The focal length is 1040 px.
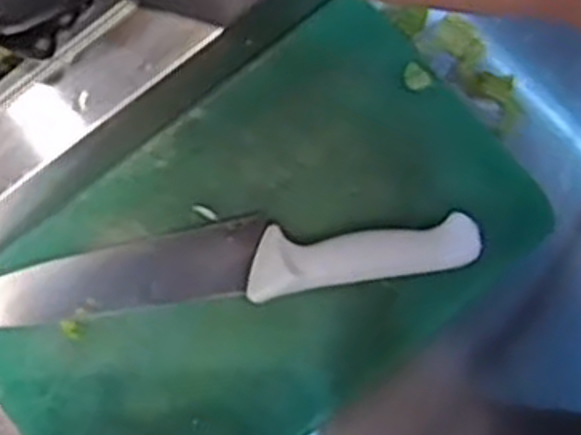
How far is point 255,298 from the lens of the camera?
0.608m

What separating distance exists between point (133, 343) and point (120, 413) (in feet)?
0.136

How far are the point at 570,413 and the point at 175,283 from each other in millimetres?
256

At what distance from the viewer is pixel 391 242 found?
1.988 feet

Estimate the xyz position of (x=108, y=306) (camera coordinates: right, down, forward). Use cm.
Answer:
(-10.8, 5.3, 61.5)

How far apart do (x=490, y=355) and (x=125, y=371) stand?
8.80 inches

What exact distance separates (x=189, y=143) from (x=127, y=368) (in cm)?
14.3

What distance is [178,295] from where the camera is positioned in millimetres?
617

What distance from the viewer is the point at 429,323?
0.639 meters

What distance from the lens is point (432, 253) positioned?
604 mm

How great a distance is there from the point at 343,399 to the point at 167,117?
20.4 cm

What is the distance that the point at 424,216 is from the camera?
0.640m

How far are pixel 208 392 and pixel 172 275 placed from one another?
2.85 inches

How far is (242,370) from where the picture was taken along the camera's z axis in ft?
2.015

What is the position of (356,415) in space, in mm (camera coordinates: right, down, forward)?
(40, 120, 628)

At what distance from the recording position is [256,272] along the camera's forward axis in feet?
1.987

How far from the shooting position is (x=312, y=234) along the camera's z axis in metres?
0.638

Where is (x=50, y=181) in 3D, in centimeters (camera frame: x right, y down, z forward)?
(-13.7, -2.0, 59.3)
